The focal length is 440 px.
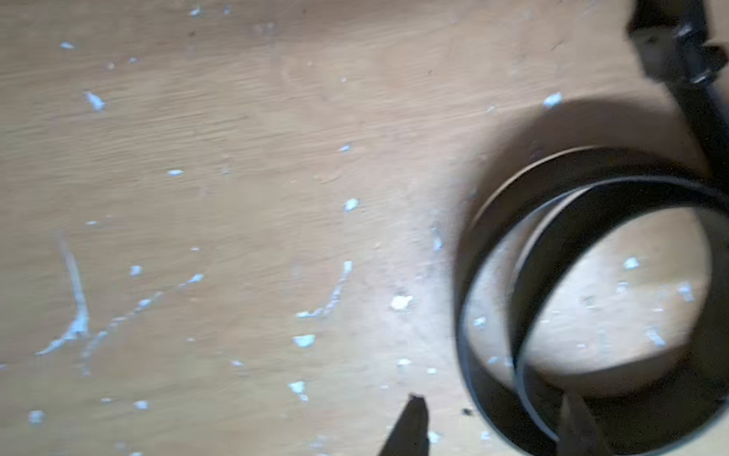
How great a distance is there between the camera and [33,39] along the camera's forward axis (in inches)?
7.88

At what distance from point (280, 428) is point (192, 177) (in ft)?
0.435

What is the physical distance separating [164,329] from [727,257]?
278mm

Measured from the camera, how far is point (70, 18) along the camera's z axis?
0.641 feet

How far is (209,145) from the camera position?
21.0 cm

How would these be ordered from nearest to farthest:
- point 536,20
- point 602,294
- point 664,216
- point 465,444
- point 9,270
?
point 536,20 < point 664,216 < point 602,294 < point 9,270 < point 465,444

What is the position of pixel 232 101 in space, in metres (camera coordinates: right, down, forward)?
(-0.053, -0.051, 0.201)

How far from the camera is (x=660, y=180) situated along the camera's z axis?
173 millimetres

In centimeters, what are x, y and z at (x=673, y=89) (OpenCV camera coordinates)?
(13.9, -5.7, 16.8)

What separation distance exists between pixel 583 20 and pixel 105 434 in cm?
29.8

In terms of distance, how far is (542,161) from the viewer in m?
0.196

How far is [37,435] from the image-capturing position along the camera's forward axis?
275 millimetres

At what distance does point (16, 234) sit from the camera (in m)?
0.234

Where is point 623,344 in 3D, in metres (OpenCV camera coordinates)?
(0.144, 0.062, 0.231)

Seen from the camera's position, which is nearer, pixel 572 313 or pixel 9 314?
pixel 572 313

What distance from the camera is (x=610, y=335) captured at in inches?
9.04

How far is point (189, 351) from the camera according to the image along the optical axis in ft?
0.824

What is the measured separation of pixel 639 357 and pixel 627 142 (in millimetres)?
120

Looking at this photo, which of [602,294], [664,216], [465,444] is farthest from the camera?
[465,444]

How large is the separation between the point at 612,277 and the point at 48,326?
0.271 metres

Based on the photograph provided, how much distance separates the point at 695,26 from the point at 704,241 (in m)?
0.118

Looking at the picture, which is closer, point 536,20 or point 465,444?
point 536,20
